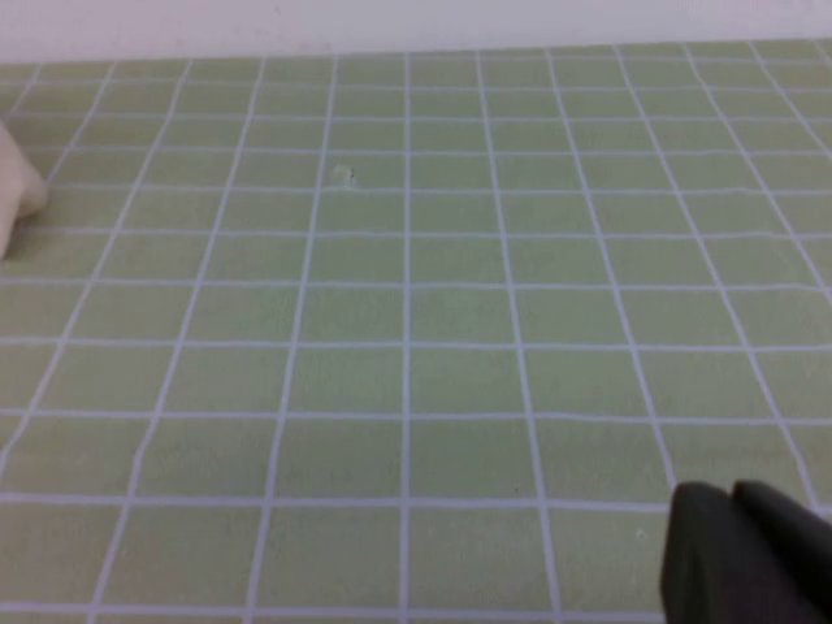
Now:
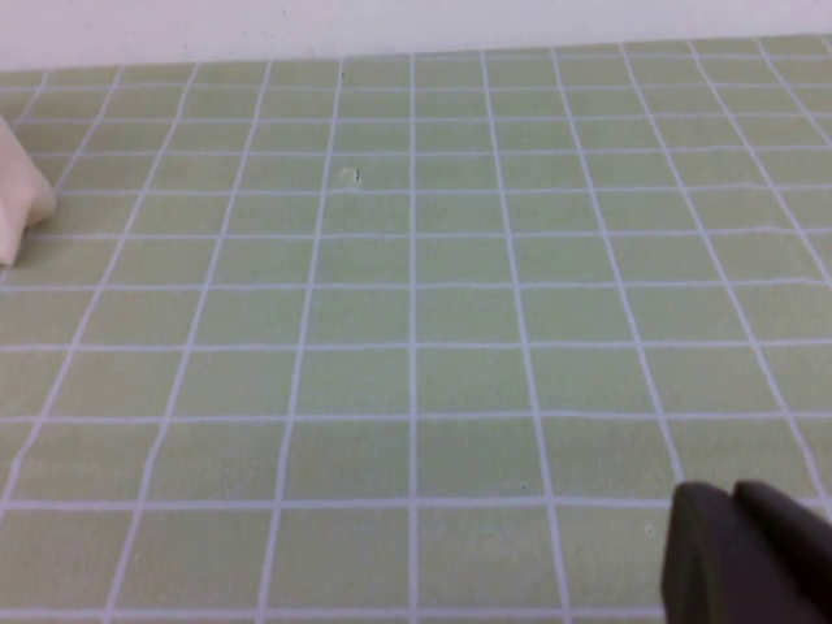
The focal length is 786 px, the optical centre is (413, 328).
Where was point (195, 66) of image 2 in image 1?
[188, 62]
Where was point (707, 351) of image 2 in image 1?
[701, 355]
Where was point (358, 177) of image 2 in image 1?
[352, 175]
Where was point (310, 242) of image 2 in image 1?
[303, 239]
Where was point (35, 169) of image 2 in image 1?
[27, 161]
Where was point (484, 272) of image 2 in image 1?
[478, 272]
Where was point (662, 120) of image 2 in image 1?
[657, 123]
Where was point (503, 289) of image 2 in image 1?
[498, 289]
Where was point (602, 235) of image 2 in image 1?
[597, 238]
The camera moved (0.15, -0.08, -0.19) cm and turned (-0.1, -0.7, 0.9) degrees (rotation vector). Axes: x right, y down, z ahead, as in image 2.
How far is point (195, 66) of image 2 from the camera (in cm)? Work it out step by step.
Match in image 1: (188, 62)
Lens distortion: small
Corrected for the turn = (188, 62) rotated by (0.1, 0.7, -0.9) degrees = (194, 65)
Parallax in x = 194 - 195 = -1 px, too small to triangulate
Depth by eye: about 55.0 cm
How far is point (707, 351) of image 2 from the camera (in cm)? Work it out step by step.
Match in image 1: (701, 355)
Lens distortion: small
Corrected for the turn = (701, 355) rotated by (0.1, 0.7, -0.9) degrees = (712, 349)
Parallax in x = 712 - 707 = 5 px, too small to triangulate
Depth by eye: about 34.1 cm
